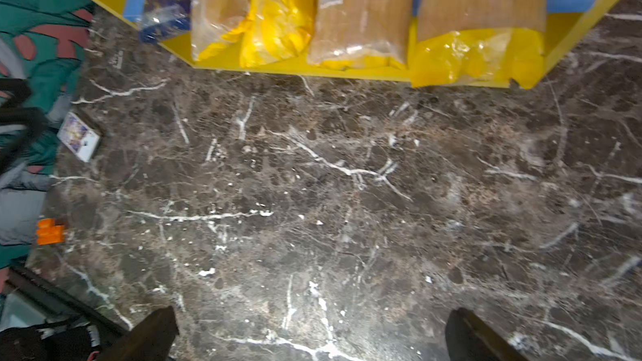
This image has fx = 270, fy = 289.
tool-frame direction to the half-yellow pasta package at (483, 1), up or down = up
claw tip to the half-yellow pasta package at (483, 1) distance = 210mm
